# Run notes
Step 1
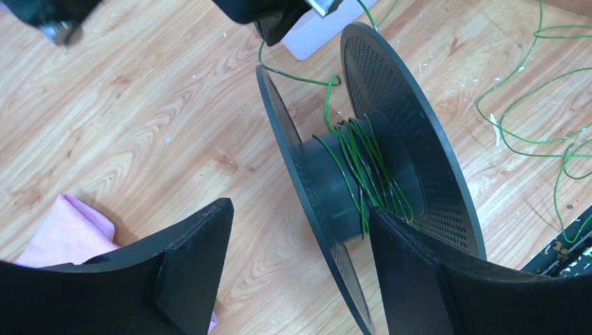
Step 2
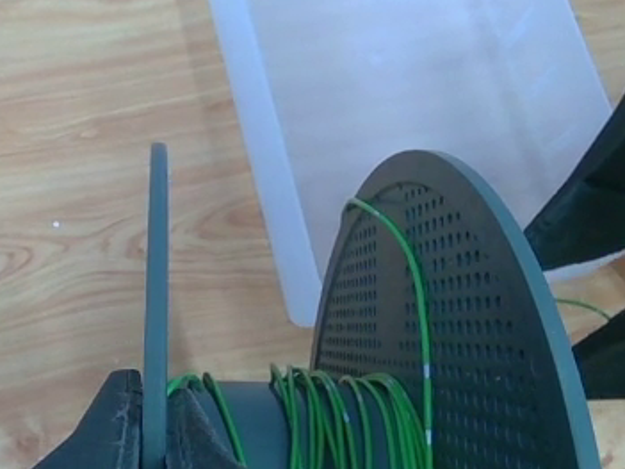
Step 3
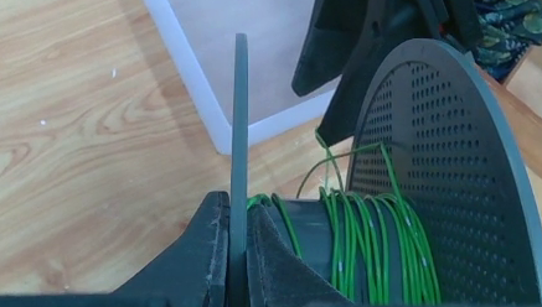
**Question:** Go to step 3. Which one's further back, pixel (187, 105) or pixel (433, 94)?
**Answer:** pixel (187, 105)

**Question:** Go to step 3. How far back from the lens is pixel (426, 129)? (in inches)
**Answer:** 7

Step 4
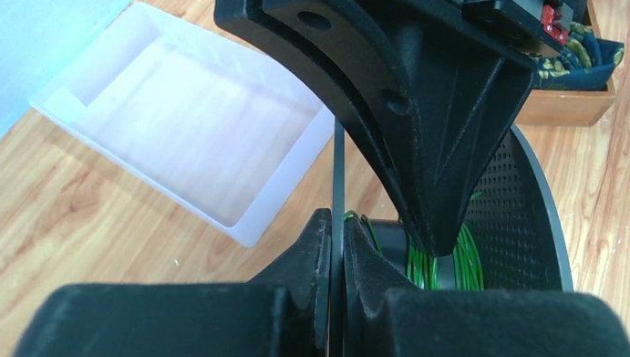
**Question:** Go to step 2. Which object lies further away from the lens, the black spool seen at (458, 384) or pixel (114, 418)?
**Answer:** black spool seen at (458, 384)

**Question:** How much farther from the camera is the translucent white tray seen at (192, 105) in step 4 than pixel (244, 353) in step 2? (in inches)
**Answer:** 3

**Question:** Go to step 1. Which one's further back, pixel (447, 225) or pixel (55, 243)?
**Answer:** pixel (55, 243)

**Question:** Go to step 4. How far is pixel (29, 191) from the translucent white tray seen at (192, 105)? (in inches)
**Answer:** 8

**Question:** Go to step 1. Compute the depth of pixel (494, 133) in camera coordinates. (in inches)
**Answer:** 12

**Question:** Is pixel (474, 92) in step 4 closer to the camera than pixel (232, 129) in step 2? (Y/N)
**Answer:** Y.

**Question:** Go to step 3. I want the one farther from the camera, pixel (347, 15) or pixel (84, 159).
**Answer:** pixel (84, 159)

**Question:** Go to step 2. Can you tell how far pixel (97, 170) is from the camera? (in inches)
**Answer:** 16

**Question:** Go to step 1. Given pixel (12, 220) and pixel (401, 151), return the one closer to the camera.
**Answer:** pixel (401, 151)

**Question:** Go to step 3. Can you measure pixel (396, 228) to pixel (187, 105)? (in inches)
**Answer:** 10

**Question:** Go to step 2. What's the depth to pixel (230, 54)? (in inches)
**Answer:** 17

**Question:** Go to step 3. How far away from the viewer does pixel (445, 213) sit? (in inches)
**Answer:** 6

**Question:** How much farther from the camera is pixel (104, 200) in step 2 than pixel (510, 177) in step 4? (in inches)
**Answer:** 10

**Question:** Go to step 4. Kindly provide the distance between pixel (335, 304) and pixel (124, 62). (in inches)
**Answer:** 19

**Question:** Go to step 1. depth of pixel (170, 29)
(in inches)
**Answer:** 15

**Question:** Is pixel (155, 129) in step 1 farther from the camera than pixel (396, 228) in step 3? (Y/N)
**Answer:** Y.

